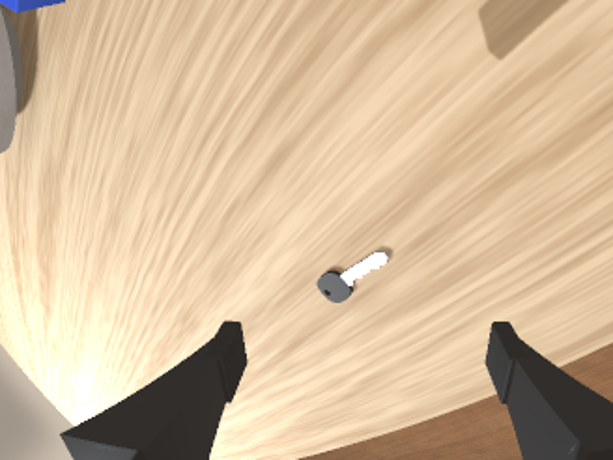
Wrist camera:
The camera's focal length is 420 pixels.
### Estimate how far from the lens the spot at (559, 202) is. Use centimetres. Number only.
14.7

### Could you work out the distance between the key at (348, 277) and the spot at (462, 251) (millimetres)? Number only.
63

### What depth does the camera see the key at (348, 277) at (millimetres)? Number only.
216

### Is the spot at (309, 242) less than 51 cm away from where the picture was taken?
yes

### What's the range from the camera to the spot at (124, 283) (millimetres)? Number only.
344

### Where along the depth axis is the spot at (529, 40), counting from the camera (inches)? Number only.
5.0

